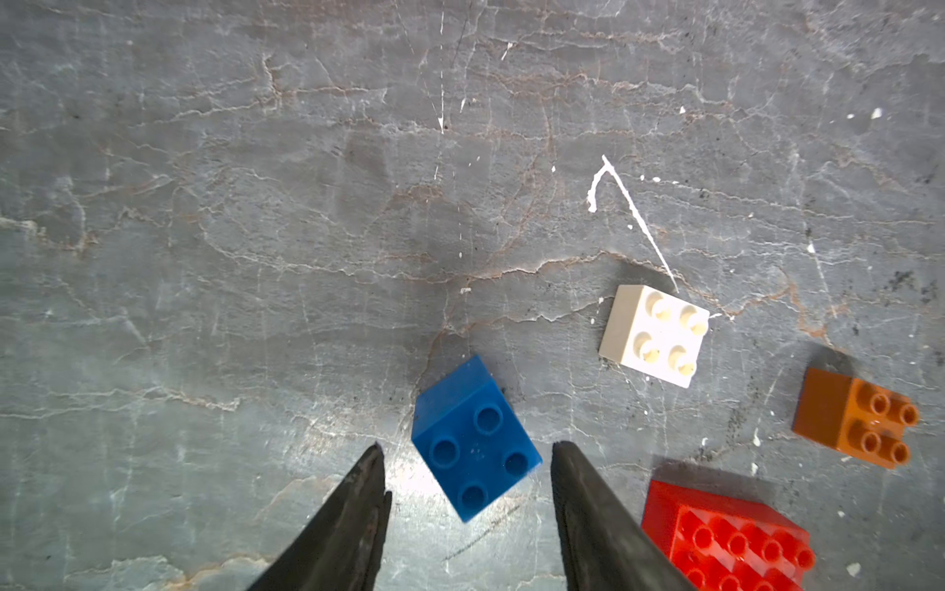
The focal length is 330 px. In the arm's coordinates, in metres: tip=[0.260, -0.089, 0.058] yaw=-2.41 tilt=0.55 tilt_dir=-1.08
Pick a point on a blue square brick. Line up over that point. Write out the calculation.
Blue square brick: pixel (477, 450)
Going straight down, the gripper lands at: (469, 461)
Error right in the picture ≈ 0.003 m
Error up in the picture ≈ 0.003 m
Picture right, in the arm's axes = (cos(yaw), sin(yaw)) = (cos(-2.41), sin(-2.41)) = (-0.744, -0.668)
Picture up, in the arm's axes = (-sin(yaw), cos(yaw)) = (0.668, -0.744)
Move = error right · picture right + error up · picture up = 0.003 · (-0.744, -0.668) + 0.003 · (0.668, -0.744) = (0.000, -0.004) m
Target = tip + move = (0.260, -0.089) + (0.000, -0.004) = (0.260, -0.093) m
Length of the move = √(0.000² + (-0.004)²) = 0.004 m
Lined up to begin with (within 0.02 m)? 0.004 < 0.02, so yes
